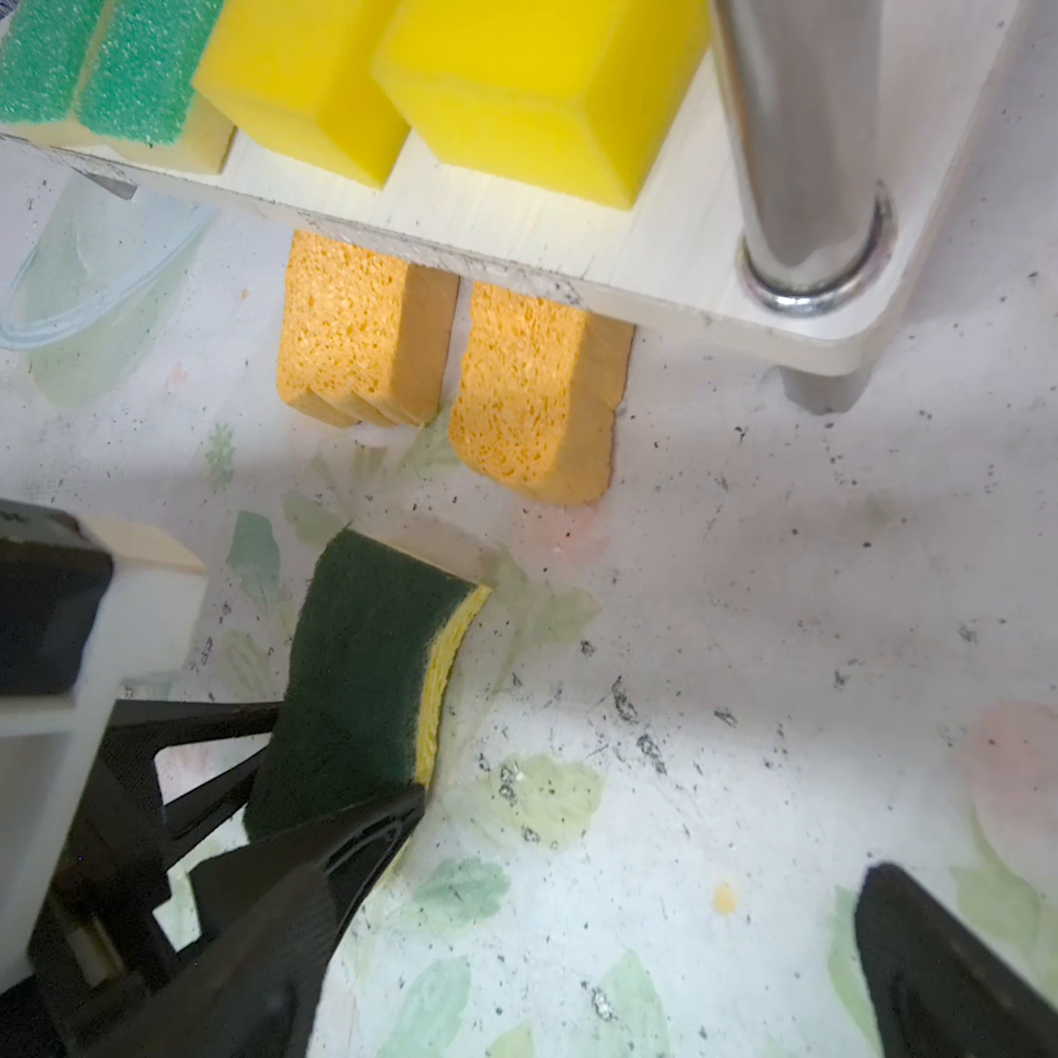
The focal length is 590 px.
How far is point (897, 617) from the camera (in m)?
0.167
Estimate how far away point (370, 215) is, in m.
0.185
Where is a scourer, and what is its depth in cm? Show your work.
Pixel: (391, 611)
Edge pixels: (288, 680), (438, 728)
Size in the image = sqrt((438 - 288)^2 + (728 - 680)^2) = 157 px
Real size: about 6.1 cm
Distance = focal length * real size / size in the image = 590 * 6.1 / 157 = 22.9 cm
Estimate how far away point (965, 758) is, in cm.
15.5
